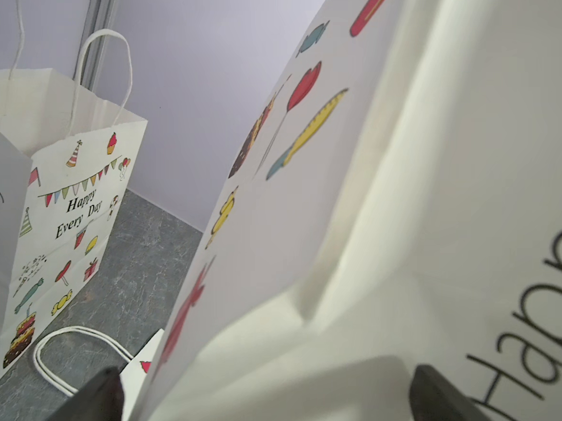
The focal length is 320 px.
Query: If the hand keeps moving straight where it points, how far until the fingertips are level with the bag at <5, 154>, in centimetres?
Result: 19.9
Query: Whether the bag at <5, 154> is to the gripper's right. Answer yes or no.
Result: No
